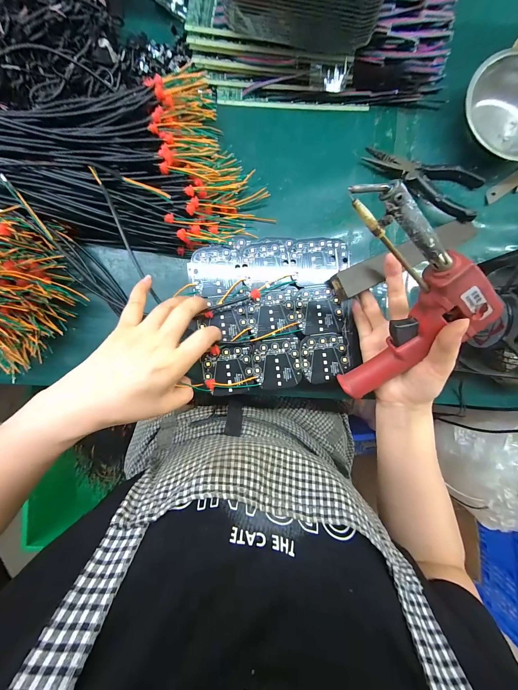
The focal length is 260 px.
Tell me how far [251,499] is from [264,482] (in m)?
0.021

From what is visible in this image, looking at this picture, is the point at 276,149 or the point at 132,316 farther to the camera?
the point at 276,149

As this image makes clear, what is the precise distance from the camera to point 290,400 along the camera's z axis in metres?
0.430

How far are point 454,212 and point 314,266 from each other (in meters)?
0.189

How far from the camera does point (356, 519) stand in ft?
0.664

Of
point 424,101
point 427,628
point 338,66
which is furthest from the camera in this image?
point 424,101

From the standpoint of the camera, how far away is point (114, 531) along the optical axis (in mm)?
174

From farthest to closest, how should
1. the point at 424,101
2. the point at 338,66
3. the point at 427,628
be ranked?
the point at 424,101 > the point at 338,66 > the point at 427,628

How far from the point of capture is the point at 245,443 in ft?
0.809

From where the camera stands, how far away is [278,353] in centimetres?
28.9

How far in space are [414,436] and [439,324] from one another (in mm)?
134

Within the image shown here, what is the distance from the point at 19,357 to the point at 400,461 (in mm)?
454

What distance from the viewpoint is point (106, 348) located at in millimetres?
226

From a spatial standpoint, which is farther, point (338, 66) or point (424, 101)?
point (424, 101)

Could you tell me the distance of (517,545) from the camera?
2.457 feet

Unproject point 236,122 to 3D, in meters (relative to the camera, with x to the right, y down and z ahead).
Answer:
(-0.029, -0.285, 0.334)

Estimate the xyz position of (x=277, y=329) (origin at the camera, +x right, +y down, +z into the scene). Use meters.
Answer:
(0.020, -0.017, 0.290)

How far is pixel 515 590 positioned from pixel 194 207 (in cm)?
125.5

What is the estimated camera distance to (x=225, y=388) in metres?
0.284

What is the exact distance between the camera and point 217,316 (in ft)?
0.934

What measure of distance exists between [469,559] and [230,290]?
1.141 metres

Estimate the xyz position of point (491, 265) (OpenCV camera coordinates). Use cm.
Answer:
(23.5, -8.0, 26.3)

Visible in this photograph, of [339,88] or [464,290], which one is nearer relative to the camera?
[464,290]
